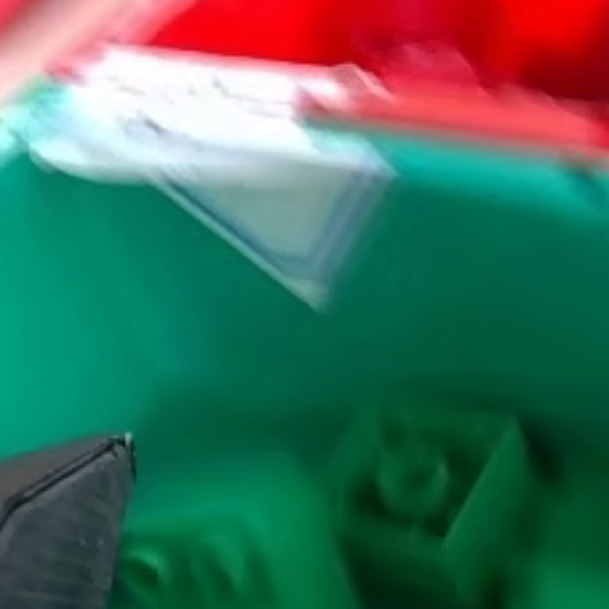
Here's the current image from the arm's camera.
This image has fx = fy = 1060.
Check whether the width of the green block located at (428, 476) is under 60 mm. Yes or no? Yes
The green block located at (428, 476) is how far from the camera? The green block located at (428, 476) is at a depth of 189 mm.
